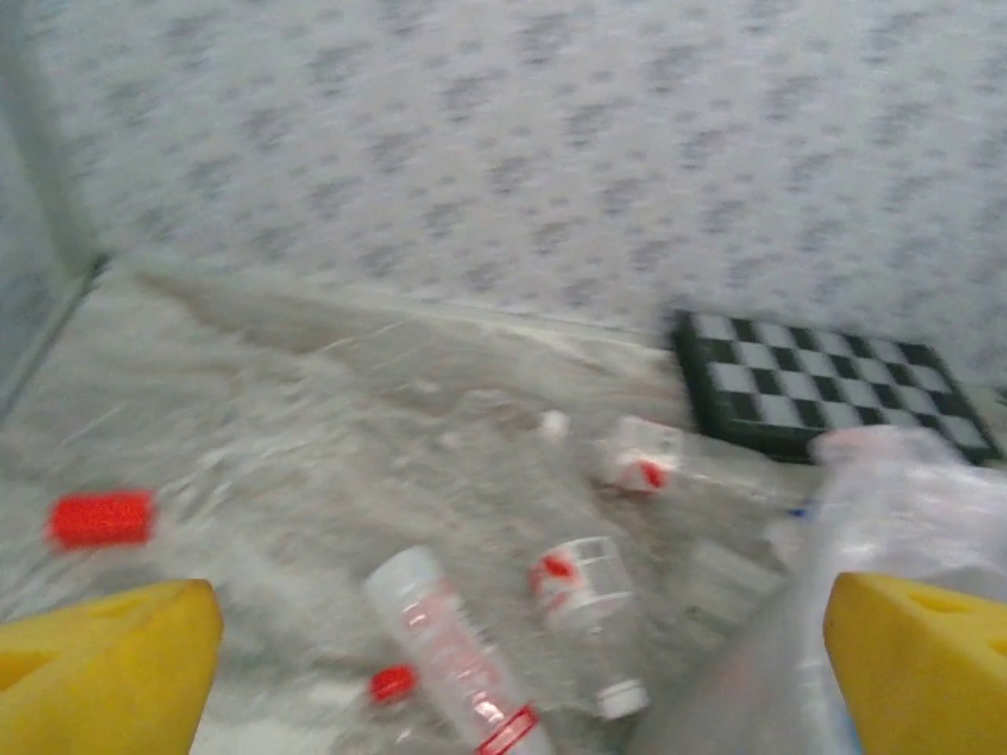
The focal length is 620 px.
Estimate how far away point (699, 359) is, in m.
0.68
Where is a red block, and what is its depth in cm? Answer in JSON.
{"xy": [99, 518], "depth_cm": 43.6}
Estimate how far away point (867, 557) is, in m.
0.24
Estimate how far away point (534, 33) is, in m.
0.51
